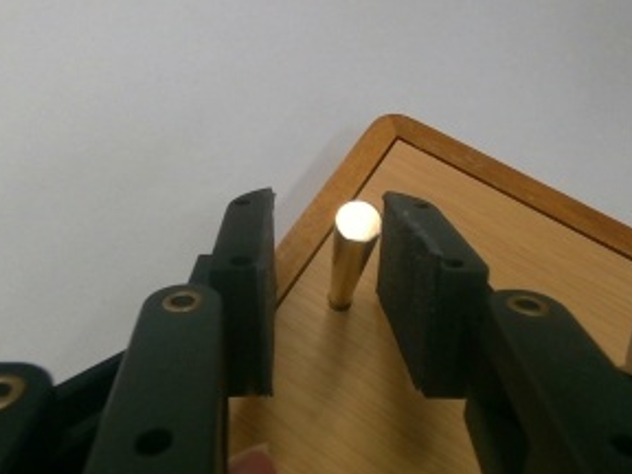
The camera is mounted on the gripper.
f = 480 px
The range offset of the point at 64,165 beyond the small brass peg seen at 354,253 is 3 in.
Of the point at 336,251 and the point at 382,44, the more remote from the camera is the point at 382,44.
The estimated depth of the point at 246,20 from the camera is 7 in.
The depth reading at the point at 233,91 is 7 in.
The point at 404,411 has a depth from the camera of 4 in.
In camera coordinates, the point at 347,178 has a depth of 5 in.
